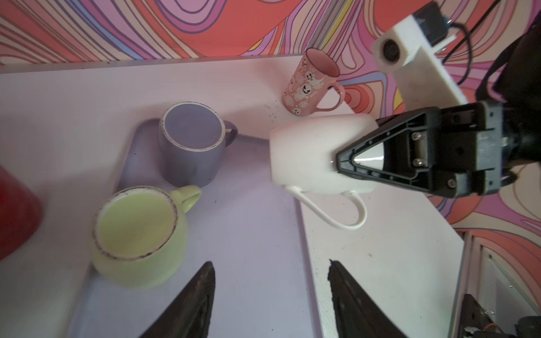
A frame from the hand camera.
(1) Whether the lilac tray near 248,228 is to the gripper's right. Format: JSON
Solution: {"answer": false}
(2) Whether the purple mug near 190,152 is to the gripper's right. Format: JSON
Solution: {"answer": false}
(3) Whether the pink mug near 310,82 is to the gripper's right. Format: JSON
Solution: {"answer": true}
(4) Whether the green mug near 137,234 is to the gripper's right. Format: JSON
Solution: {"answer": false}
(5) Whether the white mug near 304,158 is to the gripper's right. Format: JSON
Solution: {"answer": true}
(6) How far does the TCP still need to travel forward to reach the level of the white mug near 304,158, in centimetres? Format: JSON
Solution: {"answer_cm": 10.1}
